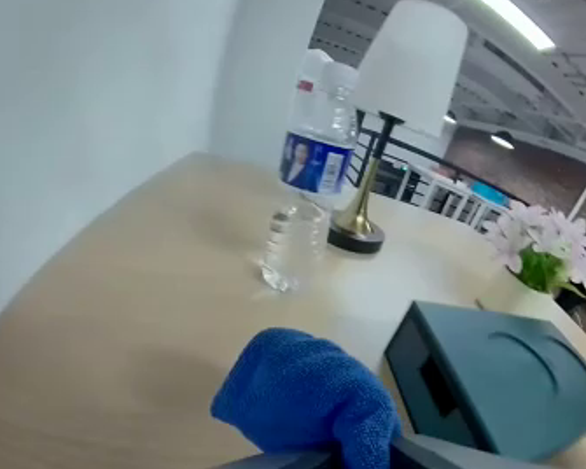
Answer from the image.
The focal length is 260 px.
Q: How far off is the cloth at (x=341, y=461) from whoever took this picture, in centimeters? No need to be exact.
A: 8
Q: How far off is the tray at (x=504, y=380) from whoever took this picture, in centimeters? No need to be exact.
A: 13
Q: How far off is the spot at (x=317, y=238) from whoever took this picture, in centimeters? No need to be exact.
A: 29
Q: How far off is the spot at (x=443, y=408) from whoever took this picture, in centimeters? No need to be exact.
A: 13
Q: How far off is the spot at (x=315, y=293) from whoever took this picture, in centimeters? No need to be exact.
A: 31
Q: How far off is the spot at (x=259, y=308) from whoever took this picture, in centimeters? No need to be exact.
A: 27
